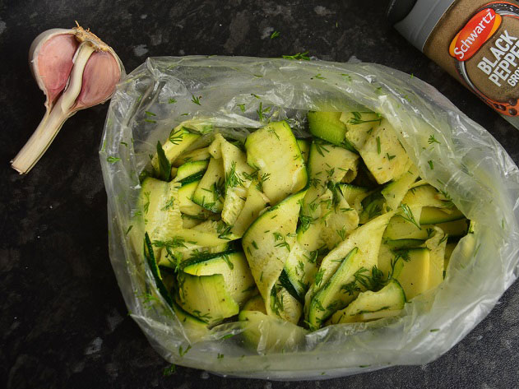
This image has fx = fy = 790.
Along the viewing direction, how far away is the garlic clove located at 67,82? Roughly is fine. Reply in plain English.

From the lens, the garlic clove located at 67,82 is about 408 mm away.

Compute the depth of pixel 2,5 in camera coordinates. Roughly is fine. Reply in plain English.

From the viewpoint of this photo, pixel 2,5 is 437 mm away.

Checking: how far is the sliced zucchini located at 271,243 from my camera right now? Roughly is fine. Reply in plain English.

In camera coordinates, the sliced zucchini located at 271,243 has a depth of 373 mm.

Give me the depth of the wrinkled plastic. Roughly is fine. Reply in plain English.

Looking through the camera, the wrinkled plastic is about 398 mm away.

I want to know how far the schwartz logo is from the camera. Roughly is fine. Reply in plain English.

The schwartz logo has a depth from the camera of 399 mm.

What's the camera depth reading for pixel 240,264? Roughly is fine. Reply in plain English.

In camera coordinates, pixel 240,264 has a depth of 391 mm.

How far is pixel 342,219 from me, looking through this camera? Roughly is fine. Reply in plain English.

In this image, the depth of pixel 342,219 is roughly 385 mm.

